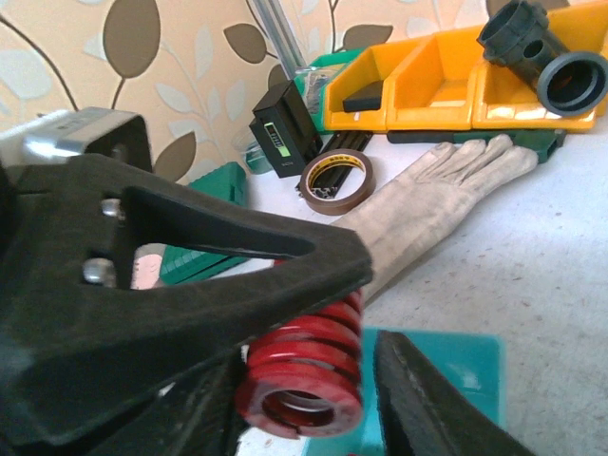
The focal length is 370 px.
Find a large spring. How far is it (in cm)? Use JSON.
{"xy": [300, 389], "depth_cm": 7.6}
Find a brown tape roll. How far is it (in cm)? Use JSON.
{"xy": [340, 157], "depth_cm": 50.4}
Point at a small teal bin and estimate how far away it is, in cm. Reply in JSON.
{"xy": [469, 358], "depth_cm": 23.7}
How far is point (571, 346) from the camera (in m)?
0.258
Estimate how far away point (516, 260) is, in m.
0.322
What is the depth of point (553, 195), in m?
0.355
